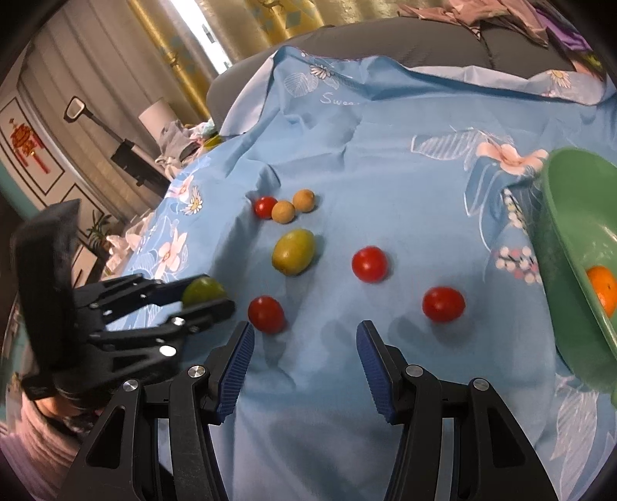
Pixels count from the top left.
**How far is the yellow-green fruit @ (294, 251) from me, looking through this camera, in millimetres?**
204 mm

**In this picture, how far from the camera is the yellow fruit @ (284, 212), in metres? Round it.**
0.26 m

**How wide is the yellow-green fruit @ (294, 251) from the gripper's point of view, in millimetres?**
34 mm

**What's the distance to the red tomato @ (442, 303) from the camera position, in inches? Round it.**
5 in

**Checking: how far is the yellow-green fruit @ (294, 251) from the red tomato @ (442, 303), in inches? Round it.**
5 in

